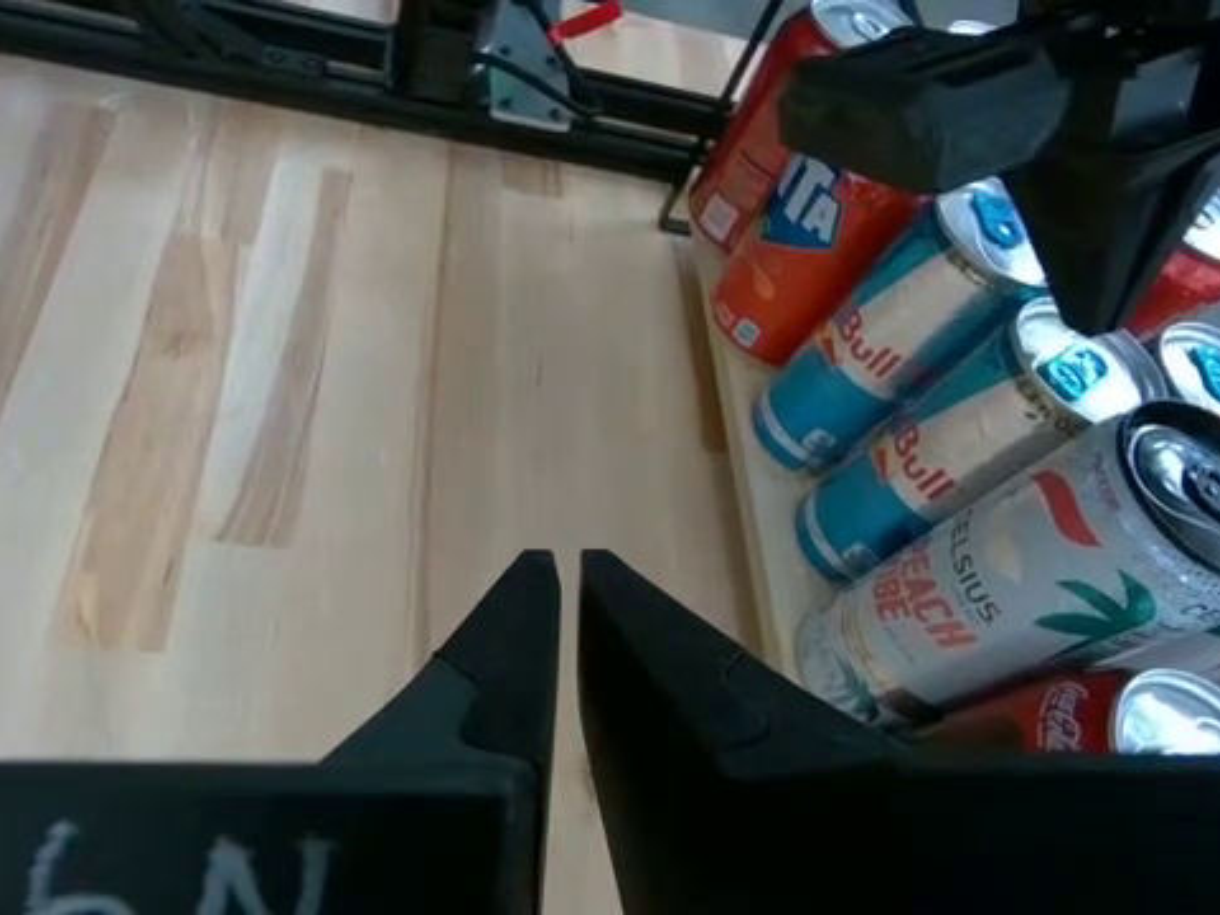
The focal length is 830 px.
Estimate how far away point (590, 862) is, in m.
0.32
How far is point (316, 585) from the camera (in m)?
0.35
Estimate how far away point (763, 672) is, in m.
0.07
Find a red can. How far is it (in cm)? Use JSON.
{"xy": [756, 148], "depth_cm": 39.0}
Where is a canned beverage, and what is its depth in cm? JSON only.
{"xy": [1147, 535], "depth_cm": 19.6}
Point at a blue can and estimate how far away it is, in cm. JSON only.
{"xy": [954, 278], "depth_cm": 27.7}
